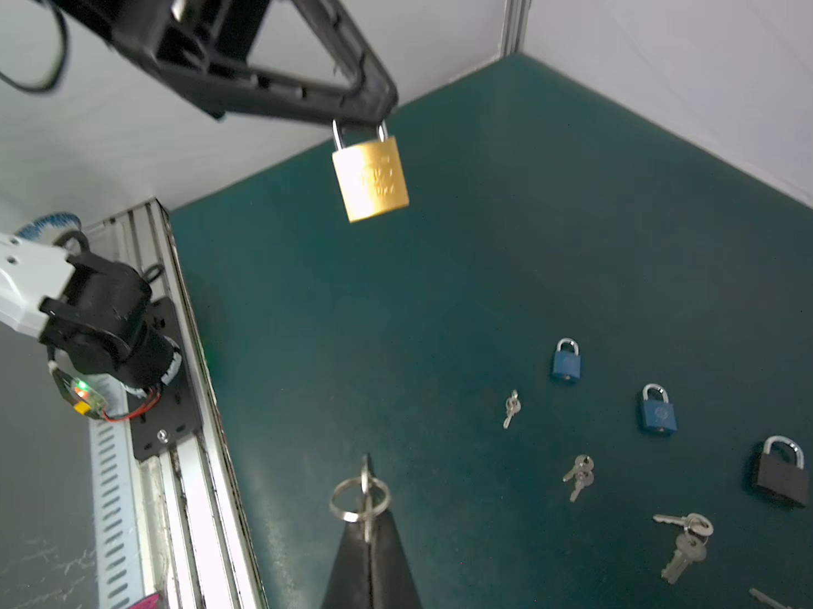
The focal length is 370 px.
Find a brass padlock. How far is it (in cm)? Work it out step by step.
Position in the image: (370, 181)
Edge pixels: (336, 174), (400, 158)
Size in pixels = √((400 − 336)² + (174 − 158)²) = 66 px
Actual size ≈ 2.5 cm
Distance = focal length × actual size ÷ size in pixels = 370 × 2.5 ÷ 66 = 14.0 cm
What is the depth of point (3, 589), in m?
0.34
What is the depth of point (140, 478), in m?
0.38
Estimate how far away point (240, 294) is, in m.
0.50
